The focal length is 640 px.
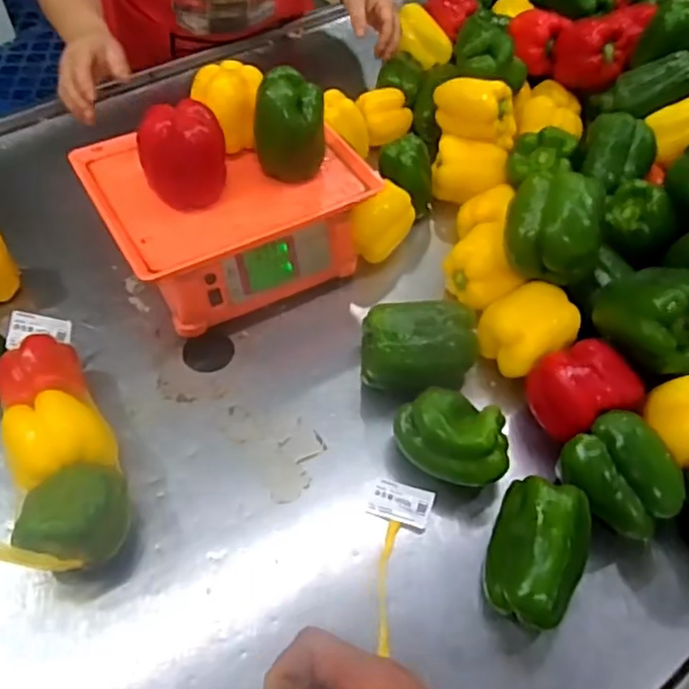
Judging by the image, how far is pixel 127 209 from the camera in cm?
69.3

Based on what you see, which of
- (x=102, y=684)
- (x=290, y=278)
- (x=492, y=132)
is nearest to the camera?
(x=102, y=684)

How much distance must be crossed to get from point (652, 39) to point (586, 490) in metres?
0.650

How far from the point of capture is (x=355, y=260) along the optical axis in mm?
791

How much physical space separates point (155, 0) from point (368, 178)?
52.1 centimetres

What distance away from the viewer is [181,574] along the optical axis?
58.3 centimetres

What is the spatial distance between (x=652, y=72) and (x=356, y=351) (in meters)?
0.555

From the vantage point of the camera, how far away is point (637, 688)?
0.531m

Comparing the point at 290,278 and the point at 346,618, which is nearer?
the point at 346,618

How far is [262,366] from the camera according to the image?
72.5 centimetres

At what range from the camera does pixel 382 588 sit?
1.888 ft

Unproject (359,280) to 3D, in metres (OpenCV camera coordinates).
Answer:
(0.020, -0.082, 0.816)

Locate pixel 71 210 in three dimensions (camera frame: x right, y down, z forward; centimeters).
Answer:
(-36.9, -18.1, 85.4)

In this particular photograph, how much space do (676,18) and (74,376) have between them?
86.2 centimetres

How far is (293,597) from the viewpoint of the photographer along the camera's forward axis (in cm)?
57.2

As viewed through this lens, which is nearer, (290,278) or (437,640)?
(437,640)

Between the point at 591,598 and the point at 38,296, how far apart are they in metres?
0.685

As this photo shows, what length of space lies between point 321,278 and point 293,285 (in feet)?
0.119

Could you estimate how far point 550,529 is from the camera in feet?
1.792

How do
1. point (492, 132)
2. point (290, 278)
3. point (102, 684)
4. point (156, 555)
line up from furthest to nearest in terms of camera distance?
point (492, 132)
point (290, 278)
point (156, 555)
point (102, 684)

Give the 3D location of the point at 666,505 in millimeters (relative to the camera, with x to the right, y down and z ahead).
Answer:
(283, 141, 565)

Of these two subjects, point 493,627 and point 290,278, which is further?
point 290,278

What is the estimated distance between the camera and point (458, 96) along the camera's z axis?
2.749 feet
